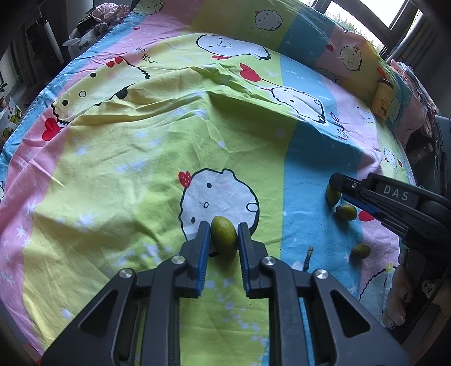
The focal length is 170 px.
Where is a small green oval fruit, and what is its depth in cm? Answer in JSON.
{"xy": [224, 240], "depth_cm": 11.3}
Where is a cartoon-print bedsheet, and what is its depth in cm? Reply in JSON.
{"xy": [169, 146], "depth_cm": 11.9}
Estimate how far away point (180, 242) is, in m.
0.100
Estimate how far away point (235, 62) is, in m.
0.217
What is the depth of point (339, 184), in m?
0.147
